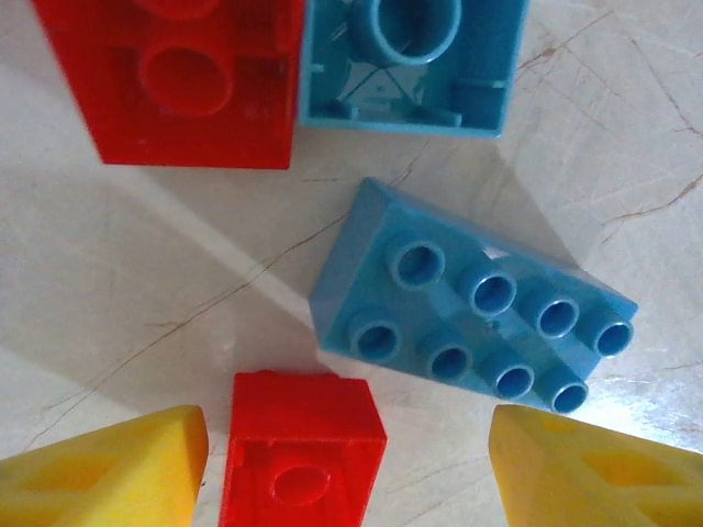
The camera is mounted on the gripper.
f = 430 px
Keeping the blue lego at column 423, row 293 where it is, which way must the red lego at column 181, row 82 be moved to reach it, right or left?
right
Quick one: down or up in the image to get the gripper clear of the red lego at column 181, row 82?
down
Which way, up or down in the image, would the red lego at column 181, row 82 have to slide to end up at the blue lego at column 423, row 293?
down
